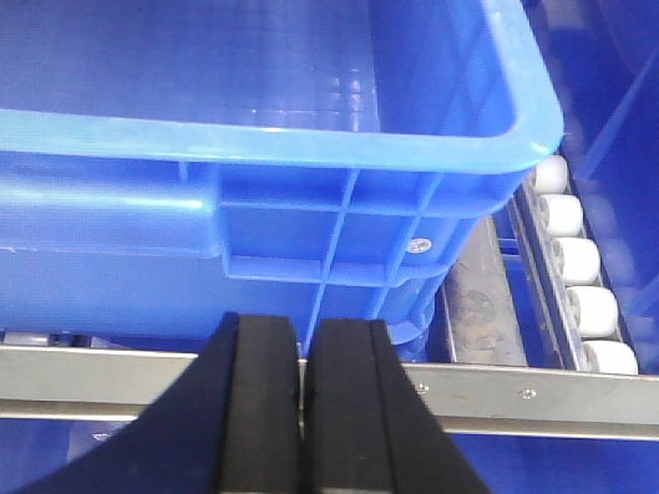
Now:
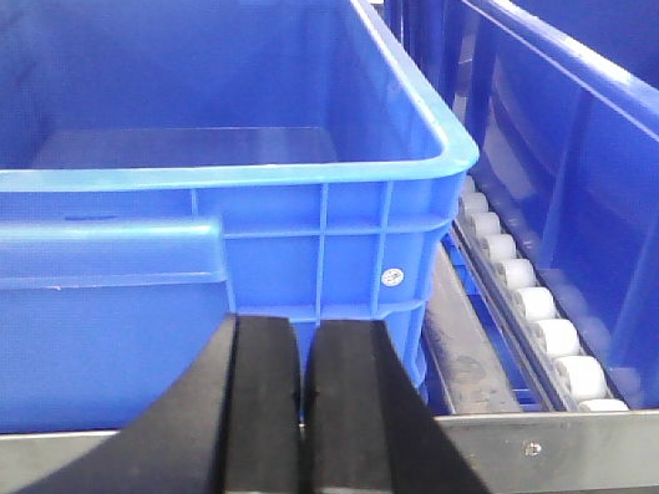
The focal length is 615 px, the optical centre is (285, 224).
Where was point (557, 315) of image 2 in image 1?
[583, 234]
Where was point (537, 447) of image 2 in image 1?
[533, 393]
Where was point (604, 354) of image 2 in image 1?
[627, 299]
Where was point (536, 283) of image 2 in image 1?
[567, 190]
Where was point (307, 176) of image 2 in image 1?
[333, 156]
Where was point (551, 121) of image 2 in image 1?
[641, 11]
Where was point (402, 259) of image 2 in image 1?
[434, 230]
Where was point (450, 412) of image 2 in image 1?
[451, 359]
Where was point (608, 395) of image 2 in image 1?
[617, 336]
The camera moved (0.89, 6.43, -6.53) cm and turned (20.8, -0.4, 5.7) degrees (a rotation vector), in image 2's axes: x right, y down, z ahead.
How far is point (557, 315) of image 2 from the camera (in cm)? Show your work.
Match in image 1: (583, 234)
Lens distortion: small
Without the rotation = (583, 234) rotated by (-20.8, 0.4, -5.7) degrees = (620, 436)
Parallax in y = 436 - 315 = 121 px
Pixels from centre = 436 - 224 = 212 px
Depth = (focal length * move down - pixels from centre * move ahead) / parallax = (615 * 6.43 - 212 * (-6.53)) / 121 = (3954.45 - (-1384.36)) / 121 = 5338.81 / 121 = 44.1 cm
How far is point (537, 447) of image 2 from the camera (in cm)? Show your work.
Match in image 1: (533, 393)
Lens distortion: small
Without the rotation = (533, 393) rotated by (-20.8, 0.4, -5.7) degrees = (615, 640)
Parallax in y = 640 - 447 = 193 px
Pixels from centre = 640 - 224 = 416 px
Depth = (focal length * move down - pixels from centre * move ahead) / parallax = (615 * 6.43 - 416 * (-6.53)) / 193 = (3954.45 - (-2716.48)) / 193 = 6670.93 / 193 = 34.6 cm
